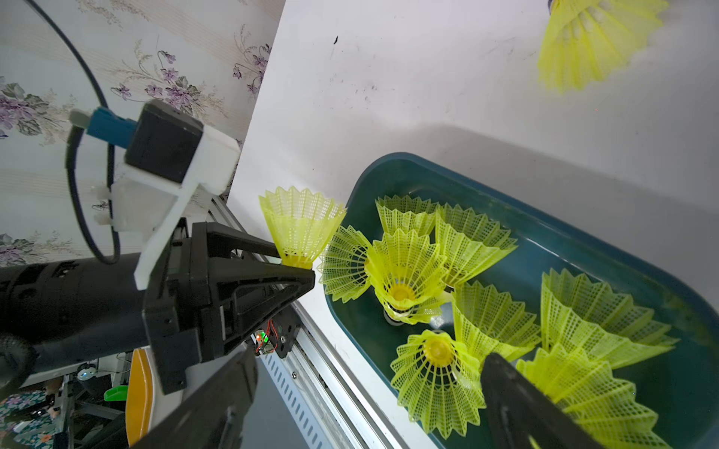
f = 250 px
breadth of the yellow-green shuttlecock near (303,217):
59 mm
